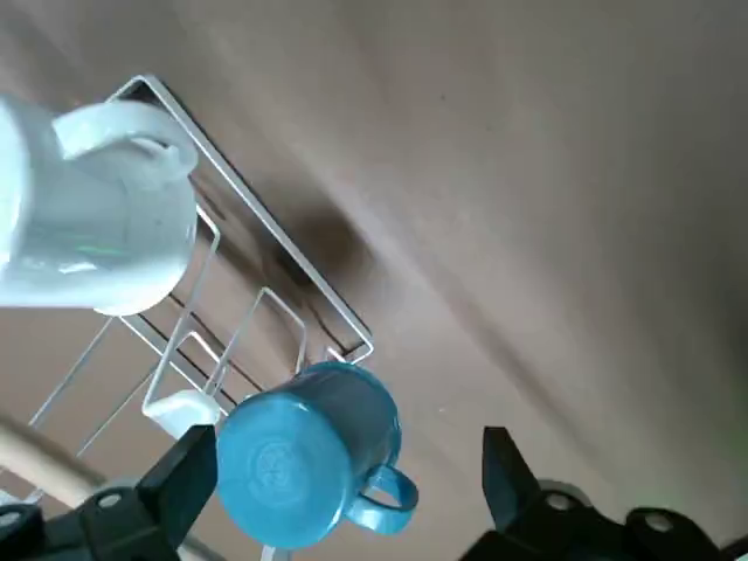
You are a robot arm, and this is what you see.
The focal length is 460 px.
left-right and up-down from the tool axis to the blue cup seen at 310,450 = 1.9cm to the left, then 2.0cm down
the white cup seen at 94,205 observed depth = 14.1cm
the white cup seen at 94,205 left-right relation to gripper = Left
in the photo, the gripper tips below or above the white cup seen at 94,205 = Below
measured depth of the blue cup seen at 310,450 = 18.6cm
